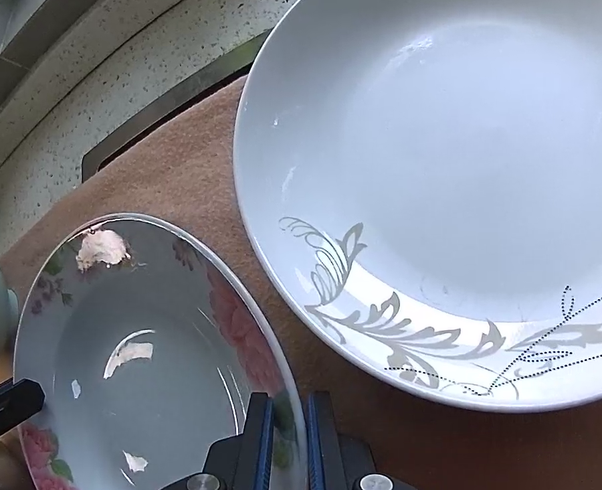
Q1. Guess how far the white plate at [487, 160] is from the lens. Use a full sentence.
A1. The distance between the lens and the white plate at [487, 160] is 0.133 meters.

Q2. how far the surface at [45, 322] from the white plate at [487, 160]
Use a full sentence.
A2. The actual distance between the surface at [45, 322] and the white plate at [487, 160] is close to 0.216 meters.

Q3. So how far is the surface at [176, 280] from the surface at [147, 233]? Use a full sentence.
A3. The actual distance between the surface at [176, 280] and the surface at [147, 233] is close to 0.023 meters.

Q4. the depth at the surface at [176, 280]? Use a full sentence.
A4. By my estimate, the surface at [176, 280] is 0.160 meters from the camera.

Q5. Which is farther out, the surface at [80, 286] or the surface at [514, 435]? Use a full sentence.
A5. Between the surface at [80, 286] and the surface at [514, 435], the greater distance from the camera belongs to the surface at [80, 286].

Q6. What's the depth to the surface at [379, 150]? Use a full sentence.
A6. The surface at [379, 150] has a depth from the camera of 0.152 meters.

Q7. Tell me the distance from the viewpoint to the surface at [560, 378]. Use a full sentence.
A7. The camera is separated from the surface at [560, 378] by 0.089 meters.

